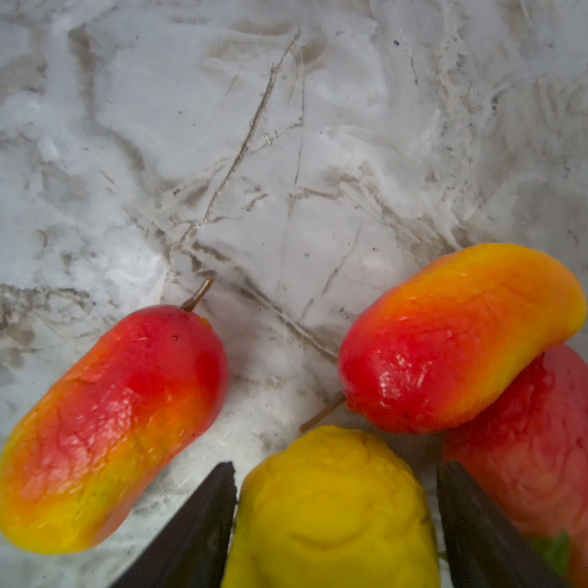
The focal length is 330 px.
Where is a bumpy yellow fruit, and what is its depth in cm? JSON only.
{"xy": [333, 525], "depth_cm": 8.6}
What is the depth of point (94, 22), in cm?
14.7
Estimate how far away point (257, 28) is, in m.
0.149
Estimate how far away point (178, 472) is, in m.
0.131
